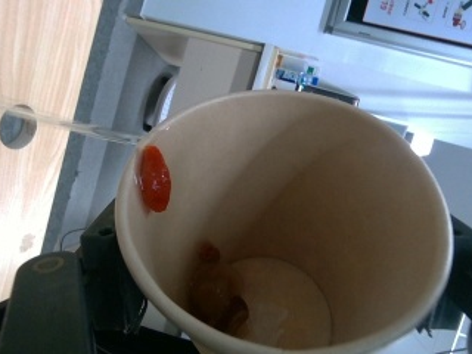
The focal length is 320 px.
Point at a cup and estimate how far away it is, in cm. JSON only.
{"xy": [306, 189], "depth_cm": 11.9}
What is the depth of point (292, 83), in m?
1.633
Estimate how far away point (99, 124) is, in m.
1.533
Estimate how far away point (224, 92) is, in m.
1.479
